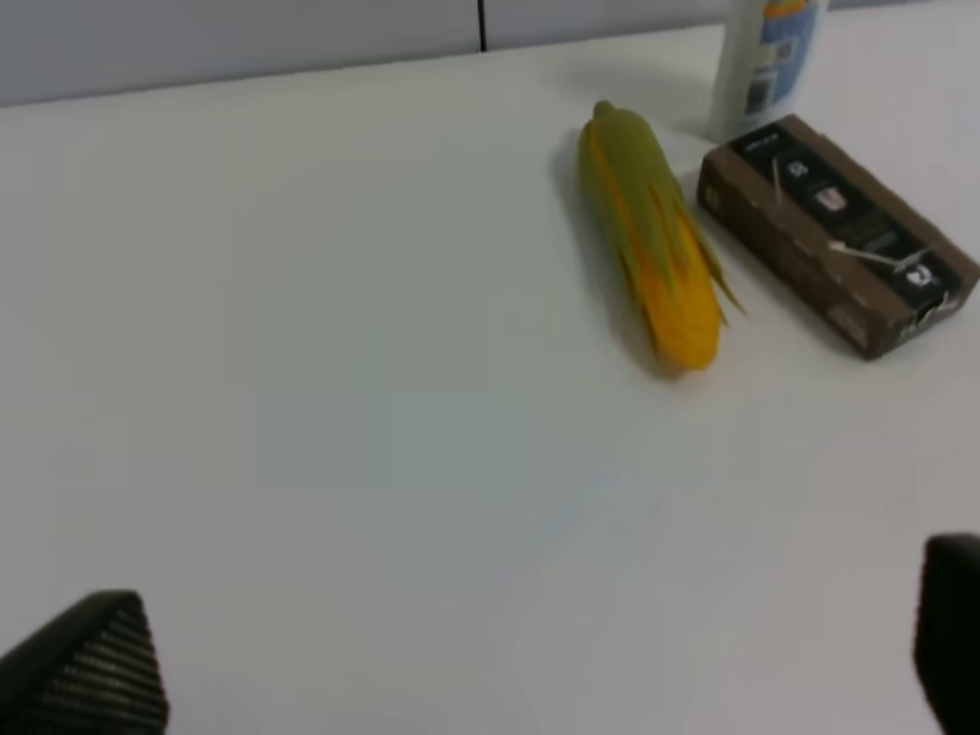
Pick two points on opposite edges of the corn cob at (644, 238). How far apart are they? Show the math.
Actual size ≈ 5.1 cm
Edges: (614, 252), (692, 217)
Size in pixels = √((692 − 614)² + (252 − 217)²) = 85 px
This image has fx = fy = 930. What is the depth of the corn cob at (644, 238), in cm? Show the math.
Distance = focal length × actual size ÷ size in pixels = 930 × 5.1 ÷ 85 = 55.8 cm
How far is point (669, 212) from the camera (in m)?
0.531
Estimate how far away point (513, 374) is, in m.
0.524
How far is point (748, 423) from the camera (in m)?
0.505
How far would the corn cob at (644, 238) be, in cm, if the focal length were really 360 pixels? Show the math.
Distance = focal length × actual size ÷ size in pixels = 360 × 5.1 ÷ 85 = 21.6 cm
